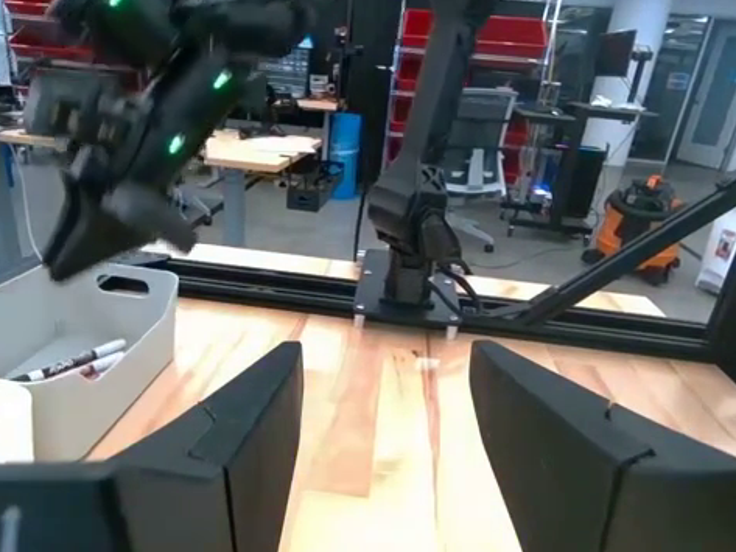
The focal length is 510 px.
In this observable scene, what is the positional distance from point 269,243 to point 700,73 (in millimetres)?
3814

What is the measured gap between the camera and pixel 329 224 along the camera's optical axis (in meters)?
3.223

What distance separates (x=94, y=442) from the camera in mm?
367

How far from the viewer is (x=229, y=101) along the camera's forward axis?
37.7cm

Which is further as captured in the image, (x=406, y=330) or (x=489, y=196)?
(x=489, y=196)

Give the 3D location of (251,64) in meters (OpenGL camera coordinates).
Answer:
(-0.090, 0.162, -0.382)

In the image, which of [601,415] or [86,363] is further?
[86,363]

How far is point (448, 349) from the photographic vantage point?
55.6 centimetres

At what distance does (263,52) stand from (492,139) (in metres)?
3.104

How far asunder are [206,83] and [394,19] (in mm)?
3534

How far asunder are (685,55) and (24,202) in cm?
481.3

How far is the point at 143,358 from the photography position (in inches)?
16.41

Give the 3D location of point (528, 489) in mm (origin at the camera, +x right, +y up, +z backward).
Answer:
(26, -34, -81)

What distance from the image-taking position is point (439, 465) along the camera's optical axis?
1.284 feet

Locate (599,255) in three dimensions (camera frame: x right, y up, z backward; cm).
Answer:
(148.2, 12.9, -329.1)

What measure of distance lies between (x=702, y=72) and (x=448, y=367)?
4.828 meters

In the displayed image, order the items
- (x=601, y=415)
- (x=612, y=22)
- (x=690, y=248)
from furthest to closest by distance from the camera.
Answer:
(x=612, y=22) > (x=690, y=248) > (x=601, y=415)

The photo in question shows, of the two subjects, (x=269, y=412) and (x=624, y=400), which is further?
(x=624, y=400)

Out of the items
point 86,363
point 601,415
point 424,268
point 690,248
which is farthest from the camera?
point 690,248

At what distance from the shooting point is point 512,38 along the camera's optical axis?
344.8cm

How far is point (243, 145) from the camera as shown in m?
2.009

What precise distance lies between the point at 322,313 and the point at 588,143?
3616mm

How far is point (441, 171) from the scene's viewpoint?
1.861 ft
